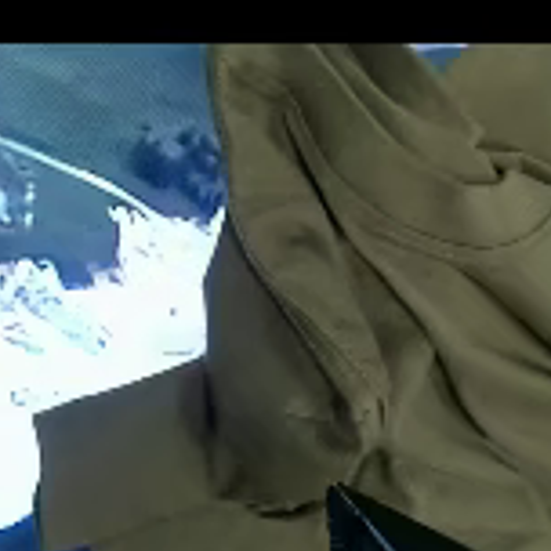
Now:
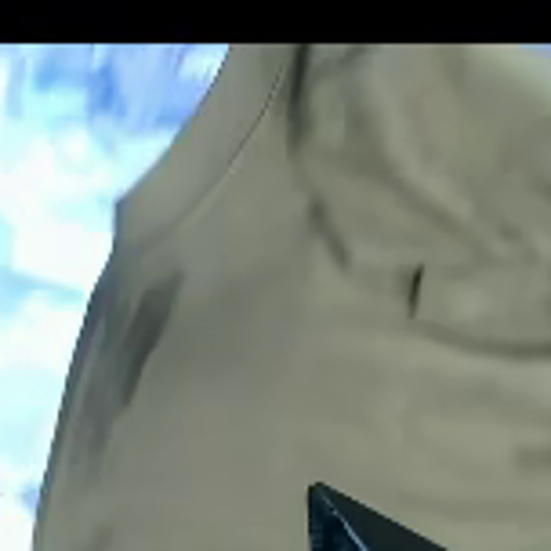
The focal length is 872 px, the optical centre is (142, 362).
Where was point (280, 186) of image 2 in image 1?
out of view
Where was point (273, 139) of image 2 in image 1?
out of view
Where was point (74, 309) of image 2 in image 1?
out of view
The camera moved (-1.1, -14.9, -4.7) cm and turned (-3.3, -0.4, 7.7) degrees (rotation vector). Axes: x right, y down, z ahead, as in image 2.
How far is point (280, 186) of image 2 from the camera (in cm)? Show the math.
Match in image 1: out of view, so can't triangulate
Estimated depth ≈ 34.9 cm
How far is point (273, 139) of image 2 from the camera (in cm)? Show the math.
Match in image 1: out of view, so can't triangulate
Estimated depth ≈ 34.4 cm
